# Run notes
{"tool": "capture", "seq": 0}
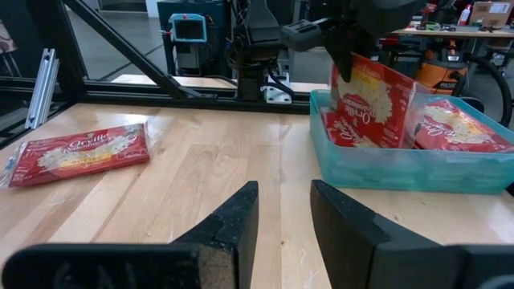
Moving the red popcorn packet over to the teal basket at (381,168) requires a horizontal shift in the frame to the right.
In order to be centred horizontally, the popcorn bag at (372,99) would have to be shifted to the left.
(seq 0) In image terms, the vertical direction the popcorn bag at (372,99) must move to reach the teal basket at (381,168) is down.
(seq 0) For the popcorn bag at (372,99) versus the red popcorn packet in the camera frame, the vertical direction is up.
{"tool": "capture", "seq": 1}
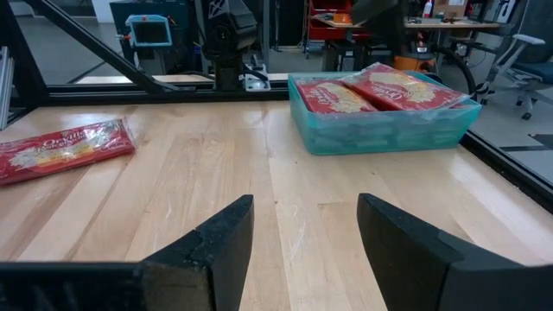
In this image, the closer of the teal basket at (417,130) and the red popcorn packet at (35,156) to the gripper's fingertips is the teal basket.
